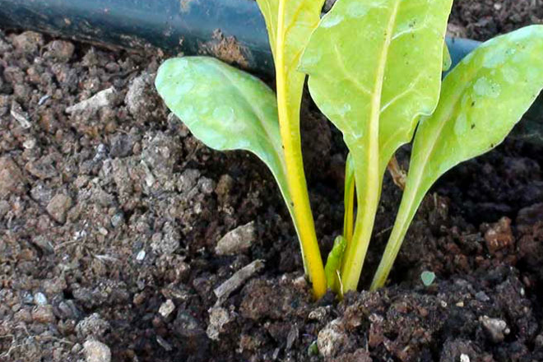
- the pebble located at (94, 102) length (inches): 0.5
- the pebble located at (94, 102) depth estimate (inches): 14.3
- dist the pebble located at (94, 102) to the leaf with water droplet located at (382, 64) (inches): 4.2
